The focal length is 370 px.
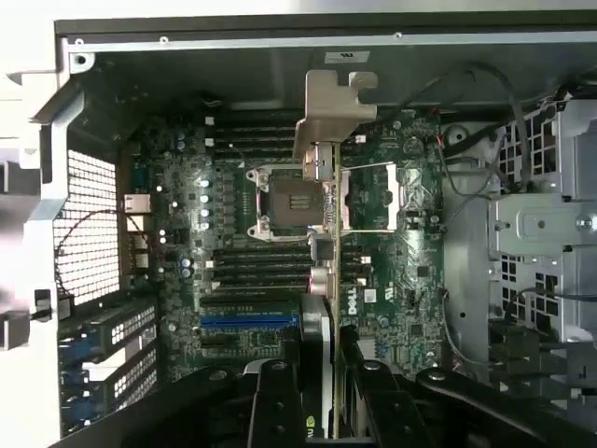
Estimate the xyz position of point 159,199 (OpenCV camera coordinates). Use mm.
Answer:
(-137, -29, 363)

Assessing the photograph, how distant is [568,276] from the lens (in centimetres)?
29.3

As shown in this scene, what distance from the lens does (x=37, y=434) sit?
213mm

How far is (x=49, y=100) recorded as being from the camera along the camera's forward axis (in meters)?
0.217

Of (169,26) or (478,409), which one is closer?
(478,409)

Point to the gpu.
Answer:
(333, 186)

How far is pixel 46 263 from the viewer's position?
0.701 feet

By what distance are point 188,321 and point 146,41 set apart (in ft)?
0.830

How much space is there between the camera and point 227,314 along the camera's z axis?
36.3 centimetres

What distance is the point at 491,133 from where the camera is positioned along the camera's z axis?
38.2 cm

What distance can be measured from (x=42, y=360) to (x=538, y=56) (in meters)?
0.369

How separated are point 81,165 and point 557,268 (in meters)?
0.383

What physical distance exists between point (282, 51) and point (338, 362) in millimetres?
197

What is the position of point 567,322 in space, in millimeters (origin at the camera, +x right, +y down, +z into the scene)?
(218, 76, 293)

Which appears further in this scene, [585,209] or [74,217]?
[585,209]

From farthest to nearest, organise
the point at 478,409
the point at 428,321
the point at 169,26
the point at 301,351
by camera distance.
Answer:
the point at 428,321 > the point at 169,26 > the point at 301,351 > the point at 478,409

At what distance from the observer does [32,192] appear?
369 millimetres

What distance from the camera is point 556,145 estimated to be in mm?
294
